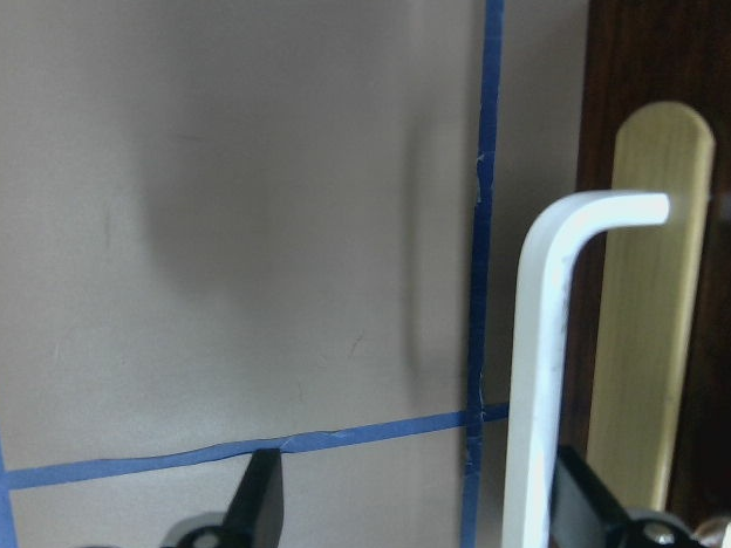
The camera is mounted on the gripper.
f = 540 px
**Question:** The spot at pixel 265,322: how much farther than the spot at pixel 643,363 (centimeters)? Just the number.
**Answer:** 9.1

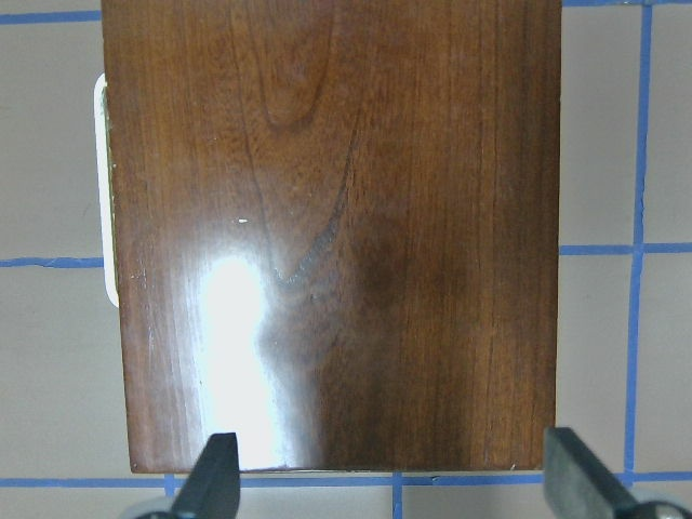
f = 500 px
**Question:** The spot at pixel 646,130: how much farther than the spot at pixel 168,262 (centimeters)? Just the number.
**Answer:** 19.5

